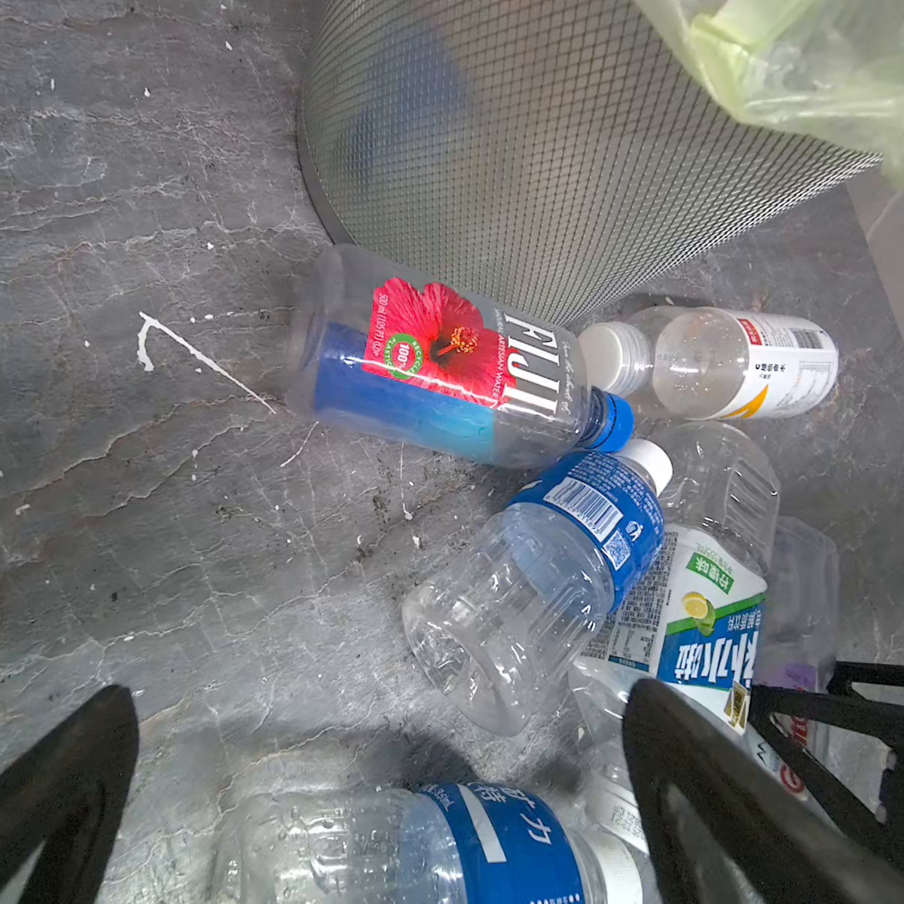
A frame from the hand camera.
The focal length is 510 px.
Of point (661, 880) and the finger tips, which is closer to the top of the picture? the finger tips
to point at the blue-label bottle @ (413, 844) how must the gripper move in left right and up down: 10 millimeters right / 100 millimeters down
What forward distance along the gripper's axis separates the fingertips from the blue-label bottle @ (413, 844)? 29 millimeters
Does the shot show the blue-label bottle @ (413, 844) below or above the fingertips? below
